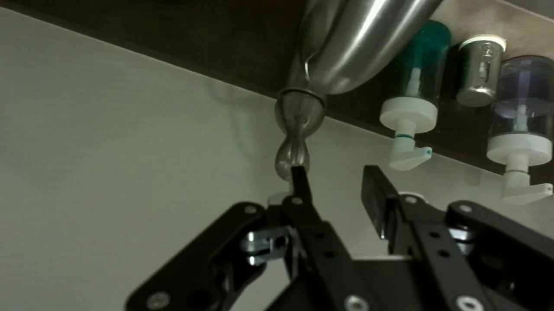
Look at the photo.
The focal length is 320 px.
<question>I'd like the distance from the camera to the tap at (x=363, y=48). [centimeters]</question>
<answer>14.1 centimeters.</answer>
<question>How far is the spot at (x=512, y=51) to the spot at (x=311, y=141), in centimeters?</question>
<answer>24.8 centimeters.</answer>
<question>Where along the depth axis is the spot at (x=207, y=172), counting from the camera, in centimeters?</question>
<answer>40.1 centimeters.</answer>
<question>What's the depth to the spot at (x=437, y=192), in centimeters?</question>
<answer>43.6 centimeters.</answer>
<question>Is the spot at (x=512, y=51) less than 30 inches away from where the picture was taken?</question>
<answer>Yes.</answer>
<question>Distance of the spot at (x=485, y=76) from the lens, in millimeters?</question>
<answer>340 millimeters.</answer>
